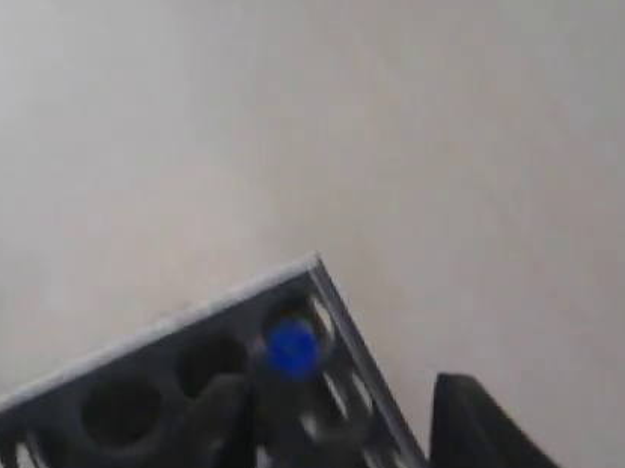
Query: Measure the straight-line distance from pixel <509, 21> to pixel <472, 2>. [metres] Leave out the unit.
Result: 0.020
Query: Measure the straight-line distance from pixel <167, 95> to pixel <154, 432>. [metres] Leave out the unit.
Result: 0.161
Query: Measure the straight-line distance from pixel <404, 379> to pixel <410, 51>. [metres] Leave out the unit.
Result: 0.148
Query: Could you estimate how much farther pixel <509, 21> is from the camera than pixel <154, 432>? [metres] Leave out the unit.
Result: 0.146
